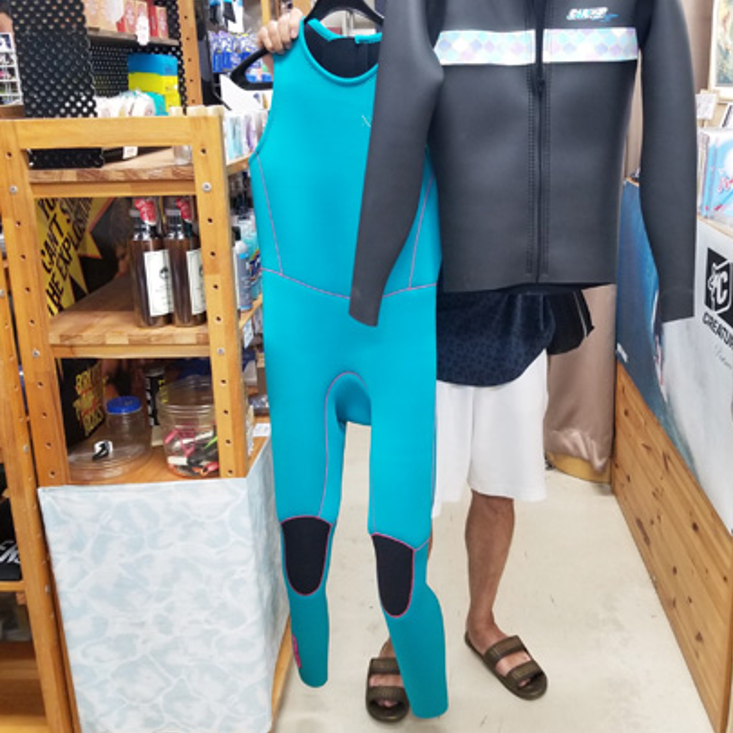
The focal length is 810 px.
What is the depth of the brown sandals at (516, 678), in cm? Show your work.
Endpoints: (466, 634), (522, 700)
True size: about 23.1 cm
Size in the image = sqrt((522 - 466)^2 + (700 - 634)^2) = 87 px
Distance from the camera = focal length * true size / size in the image = 810 * 23.1 / 87 = 215.1 cm
